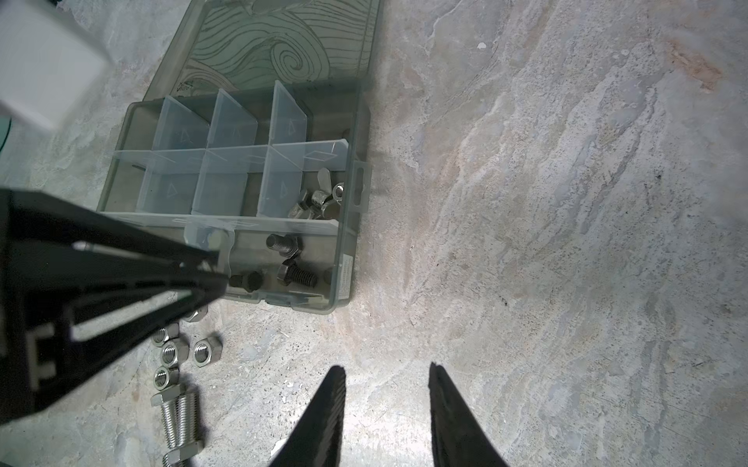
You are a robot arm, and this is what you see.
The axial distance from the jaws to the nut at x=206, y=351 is 13.0 cm.
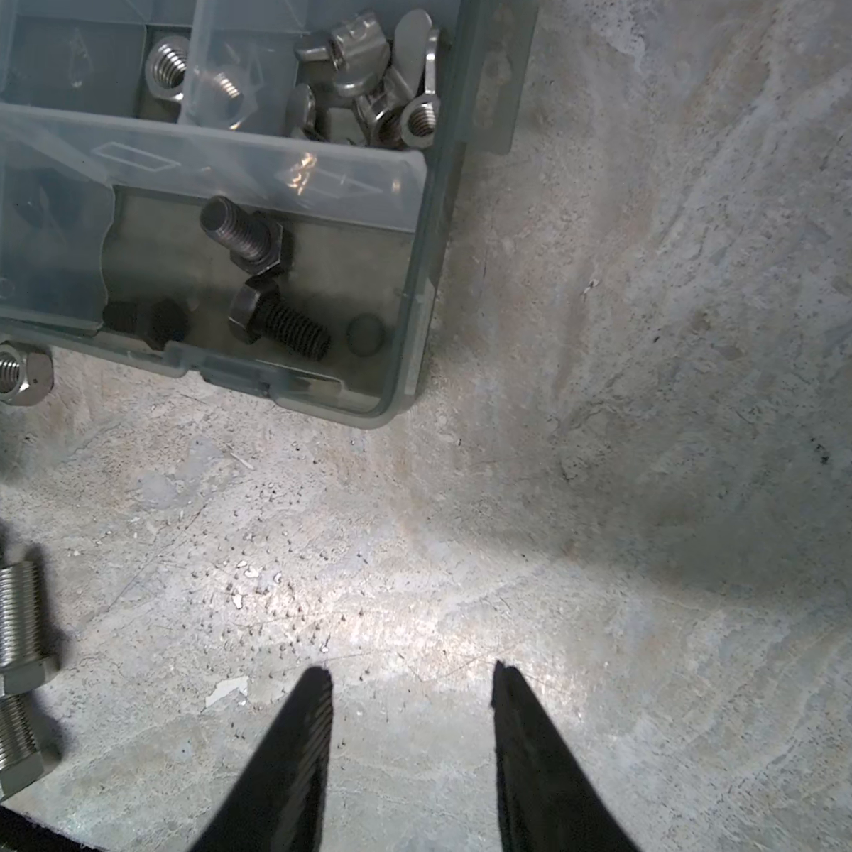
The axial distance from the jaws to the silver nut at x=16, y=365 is 13.8 cm.
